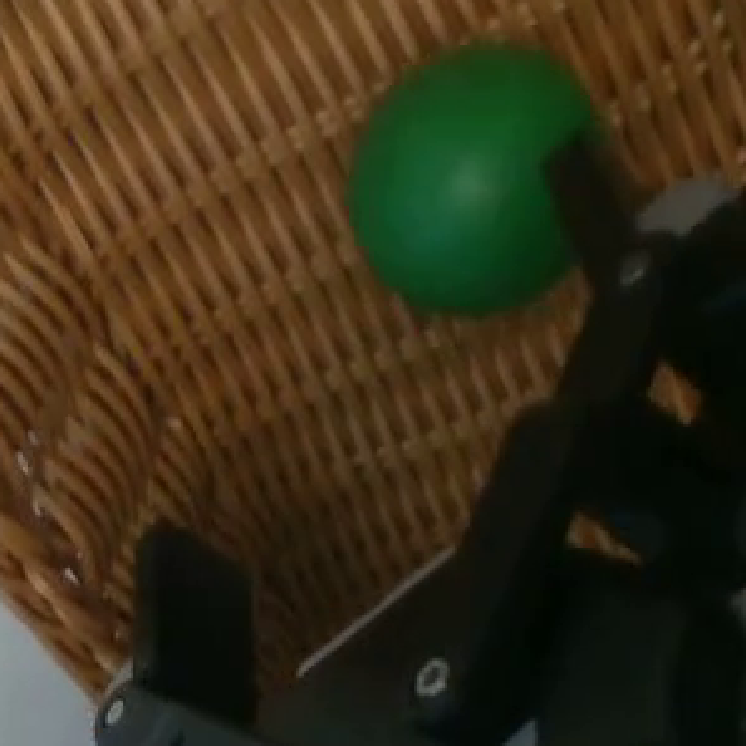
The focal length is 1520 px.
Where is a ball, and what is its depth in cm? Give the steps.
Location: (453, 214)
Endpoints: (443, 313), (493, 44)
Size in pixels = √((493 − 443)² + (313 − 44)²) = 274 px
True size ≈ 4.3 cm
Distance = focal length × true size / size in pixels = 1520 × 4.3 / 274 = 23.9 cm
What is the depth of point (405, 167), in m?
0.247
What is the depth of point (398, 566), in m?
0.345
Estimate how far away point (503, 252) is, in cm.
24.7
